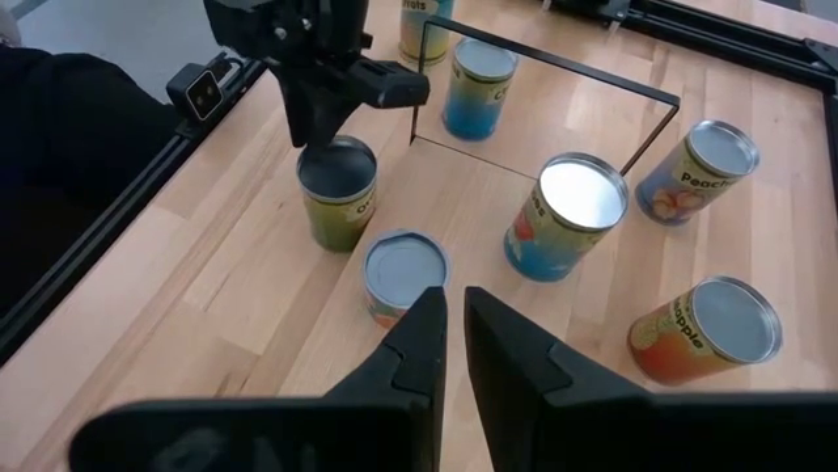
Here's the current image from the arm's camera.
Swiping on a touchscreen showing this image from the silver-topped corn can at [406, 261] straight over to the orange-sided can at [711, 333], would the swipe go left or right? right
If sunlight bounced off a mirror at the orange-sided can at [711, 333] and landed on the silver-topped corn can at [406, 261], which way in the frame would the reflected light travel, left or right? left
Were the photo printed and hung upside down on a wall, which of the orange-sided can at [711, 333] or the silver-topped corn can at [406, 261] would be seen nearer the floor? the silver-topped corn can
